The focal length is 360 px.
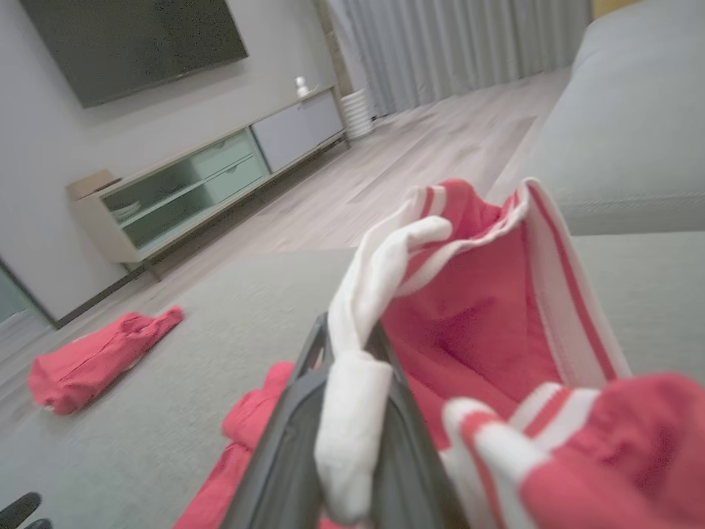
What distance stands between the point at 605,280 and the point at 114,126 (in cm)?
239.7

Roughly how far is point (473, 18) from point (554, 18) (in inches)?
23.69

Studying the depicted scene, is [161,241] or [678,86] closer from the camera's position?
[678,86]

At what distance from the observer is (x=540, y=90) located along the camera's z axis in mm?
2466

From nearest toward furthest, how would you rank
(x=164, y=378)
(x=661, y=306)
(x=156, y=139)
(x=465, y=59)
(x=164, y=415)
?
1. (x=661, y=306)
2. (x=164, y=415)
3. (x=164, y=378)
4. (x=156, y=139)
5. (x=465, y=59)

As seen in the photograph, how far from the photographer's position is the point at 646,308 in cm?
21.1

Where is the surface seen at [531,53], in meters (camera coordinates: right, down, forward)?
(1.405, -1.658, 2.975)

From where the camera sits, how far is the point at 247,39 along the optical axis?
104.15 inches

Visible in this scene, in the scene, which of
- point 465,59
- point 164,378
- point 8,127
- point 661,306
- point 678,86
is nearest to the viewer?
point 661,306

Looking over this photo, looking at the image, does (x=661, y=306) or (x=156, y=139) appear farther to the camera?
(x=156, y=139)

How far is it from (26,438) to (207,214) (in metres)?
1.808

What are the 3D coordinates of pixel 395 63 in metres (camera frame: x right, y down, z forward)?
(0.396, -1.859, 3.512)

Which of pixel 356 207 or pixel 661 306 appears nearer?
pixel 661 306

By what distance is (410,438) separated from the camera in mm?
62

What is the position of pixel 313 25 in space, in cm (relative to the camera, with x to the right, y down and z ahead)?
(-32.2, -197.9, 313.0)

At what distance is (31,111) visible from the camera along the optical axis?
169.1cm

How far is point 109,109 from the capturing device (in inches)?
77.12

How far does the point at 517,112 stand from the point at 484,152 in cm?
64.4

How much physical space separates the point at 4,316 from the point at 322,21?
3145 mm

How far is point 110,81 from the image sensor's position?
1905 millimetres

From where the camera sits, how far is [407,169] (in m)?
2.009

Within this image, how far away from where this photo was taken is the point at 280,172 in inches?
96.77

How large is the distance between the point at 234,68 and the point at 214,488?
9.458ft
